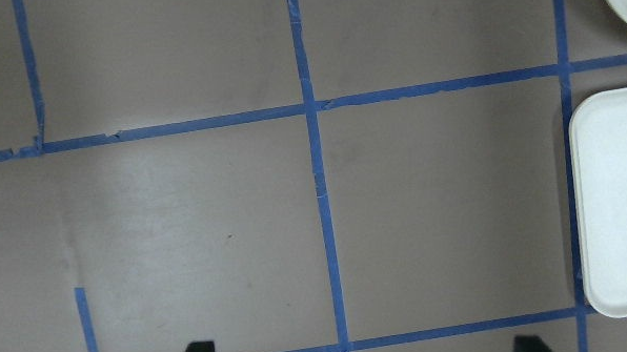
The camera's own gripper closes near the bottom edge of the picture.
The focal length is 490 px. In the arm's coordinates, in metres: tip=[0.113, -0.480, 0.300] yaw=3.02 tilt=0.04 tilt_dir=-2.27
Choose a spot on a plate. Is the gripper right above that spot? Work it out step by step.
Plate: pixel (613, 131)
Where the gripper would land: (332, 208)
Error right in the image ≈ 0.269 m
Error up in the image ≈ 0.066 m
Image right, in the arm's axes = (cos(yaw), sin(yaw)) = (cos(3.02), sin(3.02)) = (-0.993, 0.121)
Image up, in the arm's axes = (-sin(yaw), cos(yaw)) = (-0.121, -0.993)
Move = error right × image right + error up × image up = 0.269 × (-0.993, 0.121) + 0.066 × (-0.121, -0.993) = (-0.275, -0.033) m
Goal = tip + move = (0.113, -0.480) + (-0.275, -0.033) = (-0.162, -0.513) m
Length of the move = √((-0.275)² + (-0.033)²) = 0.277 m
Lined up (within 0.02 m)? 0.277 ≥ 0.02, so no
